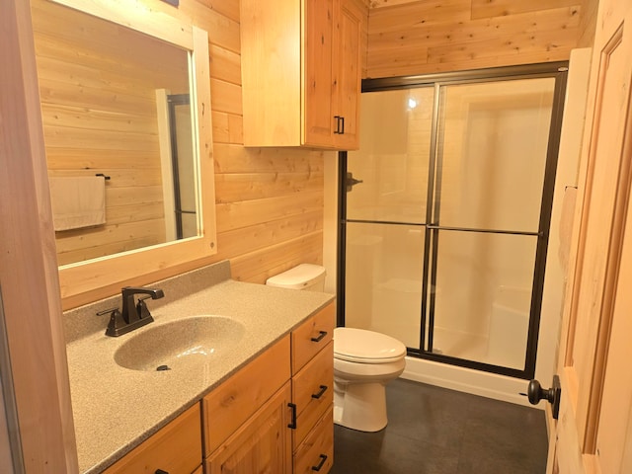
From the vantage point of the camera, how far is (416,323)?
3.00 metres

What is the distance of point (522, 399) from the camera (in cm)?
247

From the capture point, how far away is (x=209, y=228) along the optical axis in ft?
5.79

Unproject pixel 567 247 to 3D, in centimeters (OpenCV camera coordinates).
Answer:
(100, 4, 160)

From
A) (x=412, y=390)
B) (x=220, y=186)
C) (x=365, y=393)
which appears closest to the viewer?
(x=220, y=186)

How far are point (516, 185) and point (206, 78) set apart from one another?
2.08 m

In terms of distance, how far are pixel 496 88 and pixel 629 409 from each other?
2.62m

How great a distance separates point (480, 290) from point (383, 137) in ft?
4.47

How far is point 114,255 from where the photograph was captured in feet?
4.55

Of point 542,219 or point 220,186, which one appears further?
point 542,219

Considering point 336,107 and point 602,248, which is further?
point 336,107

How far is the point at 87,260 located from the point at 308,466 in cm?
118

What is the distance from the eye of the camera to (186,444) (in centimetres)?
98

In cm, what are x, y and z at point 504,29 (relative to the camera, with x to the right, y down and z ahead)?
(118, -130, 251)

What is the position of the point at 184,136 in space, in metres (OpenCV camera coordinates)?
(-0.54, -0.41, 1.63)

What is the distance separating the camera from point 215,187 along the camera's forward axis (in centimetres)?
179

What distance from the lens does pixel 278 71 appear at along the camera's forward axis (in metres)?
1.80

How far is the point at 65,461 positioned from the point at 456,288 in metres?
2.96

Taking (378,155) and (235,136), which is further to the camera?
(378,155)

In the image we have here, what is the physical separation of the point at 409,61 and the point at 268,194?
150 cm

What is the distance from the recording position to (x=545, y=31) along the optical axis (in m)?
2.41

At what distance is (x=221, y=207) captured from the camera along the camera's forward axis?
1.84m

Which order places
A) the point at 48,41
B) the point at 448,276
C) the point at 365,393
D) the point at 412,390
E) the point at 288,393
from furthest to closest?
the point at 448,276
the point at 412,390
the point at 365,393
the point at 288,393
the point at 48,41
